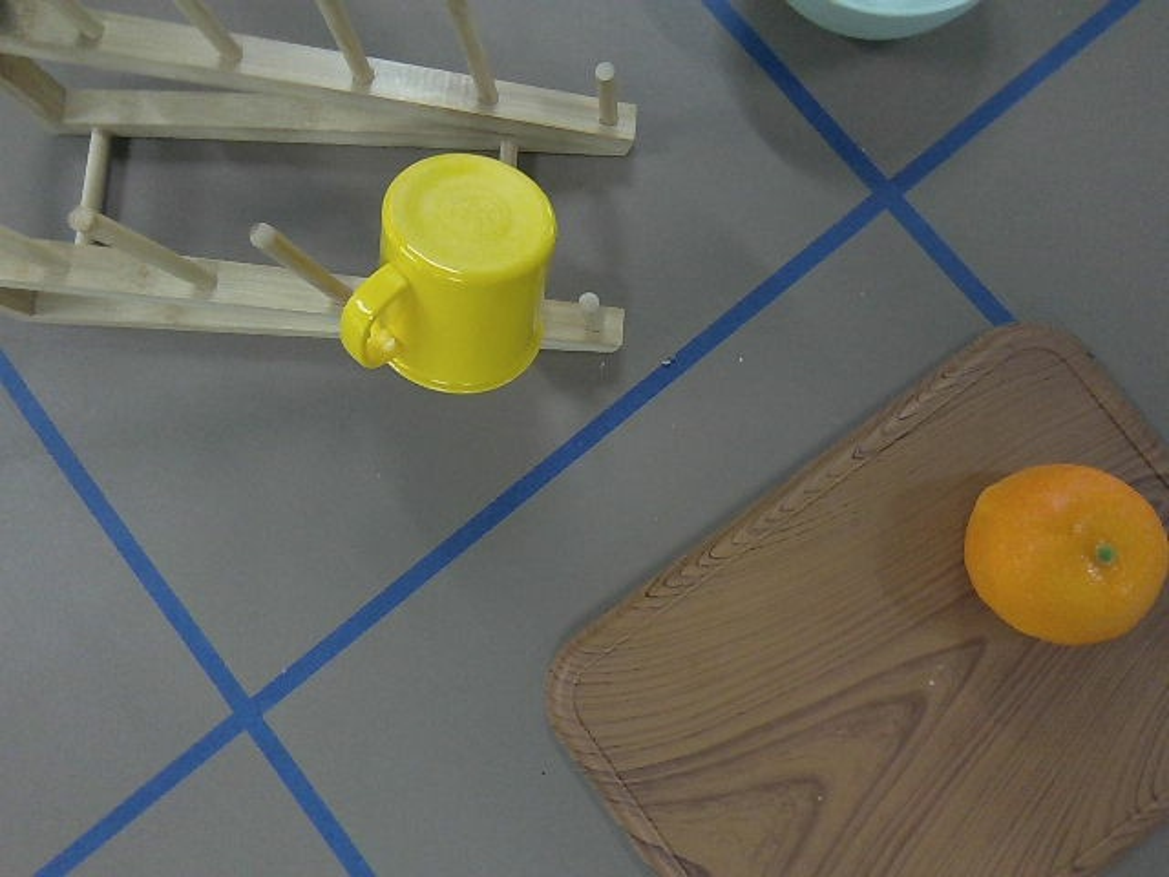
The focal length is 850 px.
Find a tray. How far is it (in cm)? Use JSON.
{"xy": [810, 702], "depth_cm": 38.1}
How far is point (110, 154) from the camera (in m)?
0.43
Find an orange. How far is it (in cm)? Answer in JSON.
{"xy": [1065, 543], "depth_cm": 32.6}
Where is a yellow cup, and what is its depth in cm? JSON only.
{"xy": [448, 309], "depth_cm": 31.8}
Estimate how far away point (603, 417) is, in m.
0.41
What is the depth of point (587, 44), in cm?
43.2
